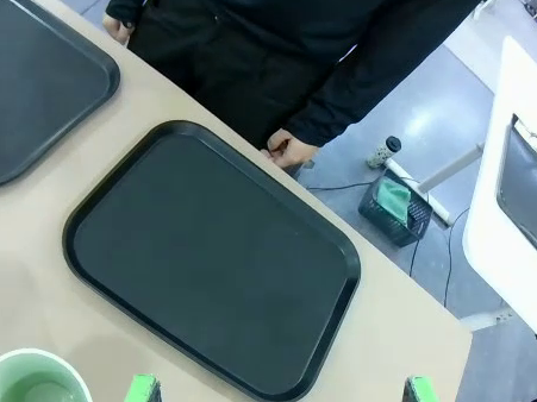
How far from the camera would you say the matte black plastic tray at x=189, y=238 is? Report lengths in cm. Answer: 51.0 centimetres
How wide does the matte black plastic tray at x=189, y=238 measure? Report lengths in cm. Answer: 34.6 centimetres
